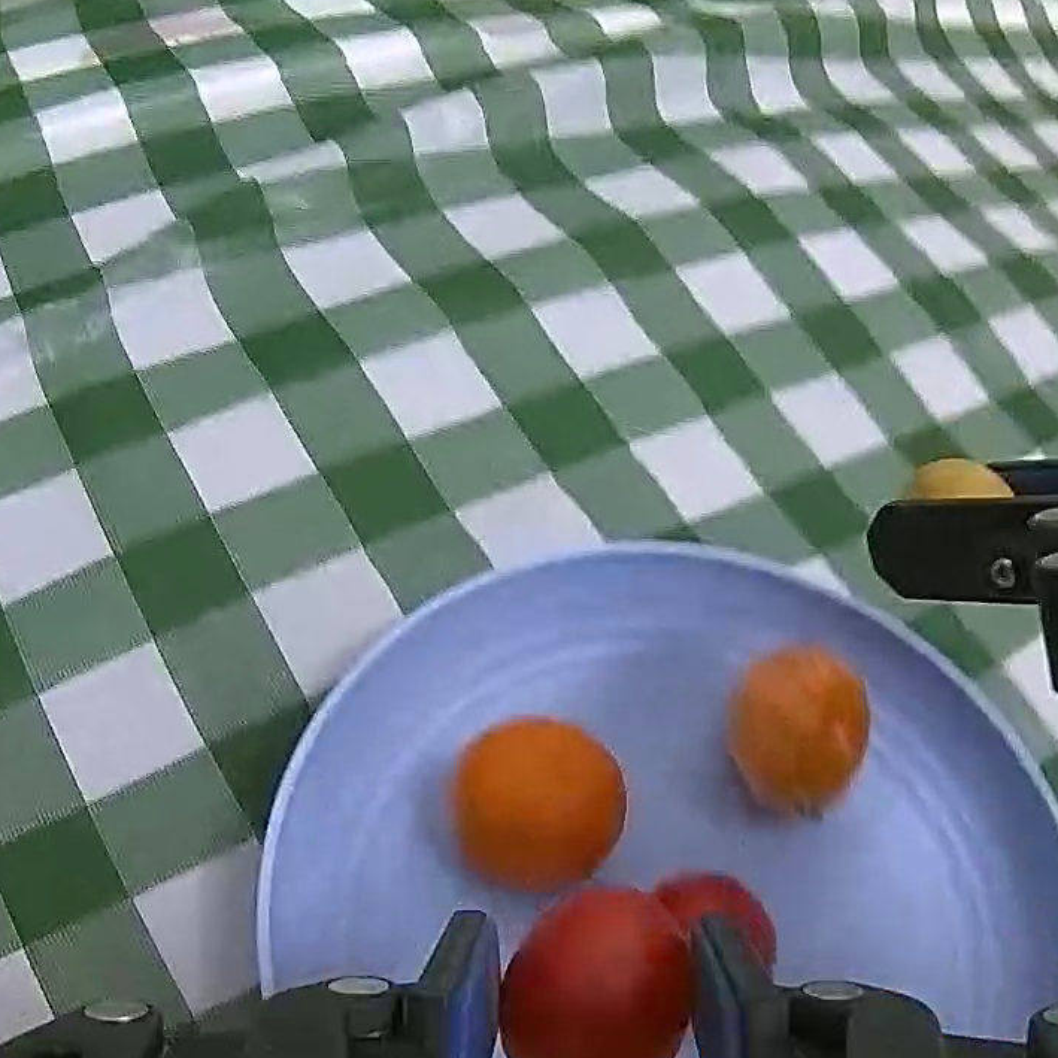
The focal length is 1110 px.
Viewing this photo on a small screen that starts at the top and scrolls down, which of the orange fruit seen at (542, 803) or the red fruit seen at (593, 997) comes into view last?
A. the orange fruit
B. the red fruit
Answer: B
Suppose a depth-based mist overlay is applied to the picture. Which of the orange fruit seen at (542, 803) or the red fruit seen at (593, 997) would be hidden more by the mist?
A. the orange fruit
B. the red fruit
Answer: A
If the orange fruit seen at (542, 803) and the red fruit seen at (593, 997) swapped places, would the orange fruit seen at (542, 803) end up closer to the camera than it is now?
A. no
B. yes
Answer: B
From the middle of the image, which direction, right or left, should a sideways sweep go so that it meets the plate seen at (940, 884) on its way to the border?
A. right
B. left
Answer: A
